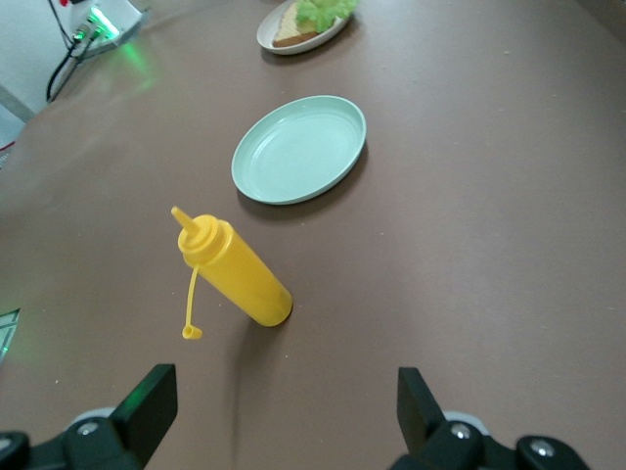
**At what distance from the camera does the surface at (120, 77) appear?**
0.942m.

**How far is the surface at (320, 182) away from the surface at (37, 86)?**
1.166m.

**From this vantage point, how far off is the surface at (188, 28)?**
0.964m.

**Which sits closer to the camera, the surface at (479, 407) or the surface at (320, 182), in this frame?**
The surface at (479, 407).

